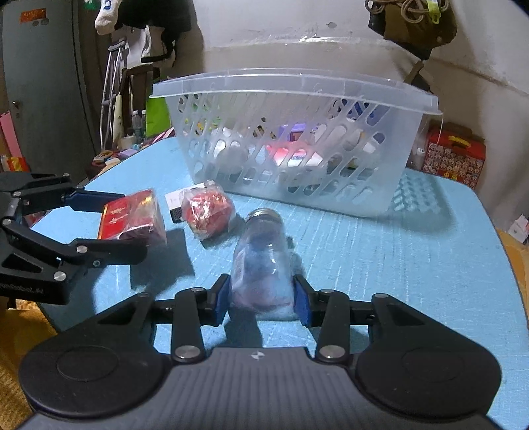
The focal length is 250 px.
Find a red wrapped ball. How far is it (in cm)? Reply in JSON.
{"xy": [207, 212], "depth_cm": 19.7}
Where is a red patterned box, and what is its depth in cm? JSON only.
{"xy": [456, 155], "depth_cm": 67.9}
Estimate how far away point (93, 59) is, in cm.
142.7
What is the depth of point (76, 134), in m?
1.744
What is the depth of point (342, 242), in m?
0.200
